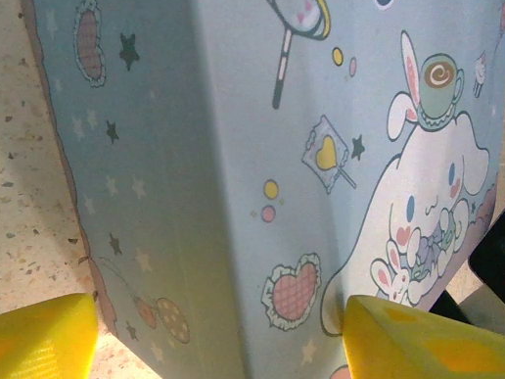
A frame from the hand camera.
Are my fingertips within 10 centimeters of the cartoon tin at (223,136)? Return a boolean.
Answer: True
